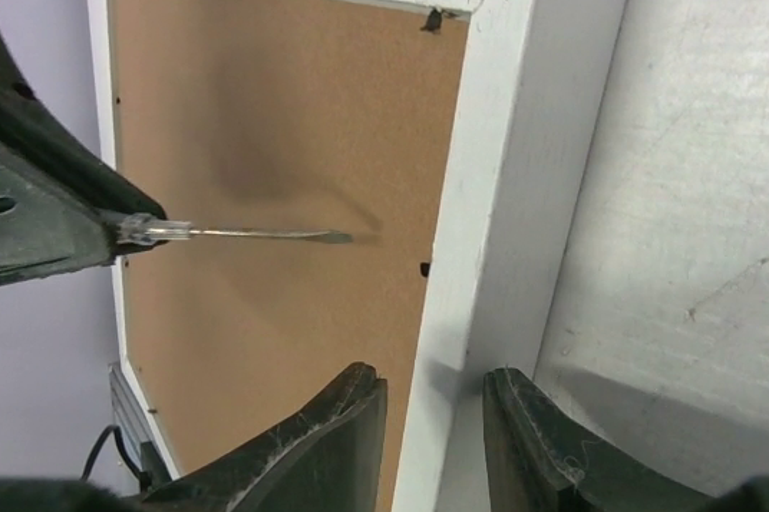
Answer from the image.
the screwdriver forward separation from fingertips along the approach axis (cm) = 6.3
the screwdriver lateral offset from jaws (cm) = left: 9.2
